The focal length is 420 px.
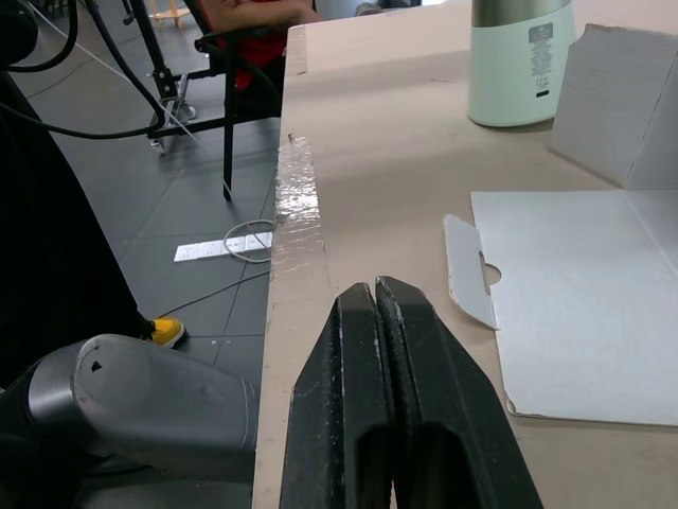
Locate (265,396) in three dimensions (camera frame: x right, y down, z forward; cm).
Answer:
(-2.8, 5.3, 15.7)

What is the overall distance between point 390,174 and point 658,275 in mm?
154

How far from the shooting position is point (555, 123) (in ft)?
0.858

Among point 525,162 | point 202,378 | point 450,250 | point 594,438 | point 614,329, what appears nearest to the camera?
point 594,438

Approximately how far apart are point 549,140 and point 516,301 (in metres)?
0.158

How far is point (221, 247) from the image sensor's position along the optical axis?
4.900 ft

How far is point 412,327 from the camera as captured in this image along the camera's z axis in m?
0.072

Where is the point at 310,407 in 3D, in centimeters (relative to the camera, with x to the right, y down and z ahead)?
(-0.4, 2.3, 6.3)

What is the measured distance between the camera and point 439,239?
8.52 inches

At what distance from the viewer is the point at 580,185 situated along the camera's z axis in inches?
9.51

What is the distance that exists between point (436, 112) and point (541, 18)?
0.097 m

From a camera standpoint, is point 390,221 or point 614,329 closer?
point 614,329

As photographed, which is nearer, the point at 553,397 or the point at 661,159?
the point at 553,397

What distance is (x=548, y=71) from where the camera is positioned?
0.888ft

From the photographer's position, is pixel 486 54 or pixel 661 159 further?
pixel 486 54

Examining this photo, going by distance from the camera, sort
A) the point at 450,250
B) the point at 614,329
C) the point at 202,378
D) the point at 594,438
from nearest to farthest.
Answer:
the point at 594,438 → the point at 614,329 → the point at 450,250 → the point at 202,378

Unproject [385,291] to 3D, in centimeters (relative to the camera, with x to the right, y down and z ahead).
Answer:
(0.9, 0.7, 8.4)

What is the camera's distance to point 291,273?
208mm

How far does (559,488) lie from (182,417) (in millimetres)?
286

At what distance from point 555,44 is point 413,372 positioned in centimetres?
28.2

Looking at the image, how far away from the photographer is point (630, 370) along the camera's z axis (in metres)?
0.150

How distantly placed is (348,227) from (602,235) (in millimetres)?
131

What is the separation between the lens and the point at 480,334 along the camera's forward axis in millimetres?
168
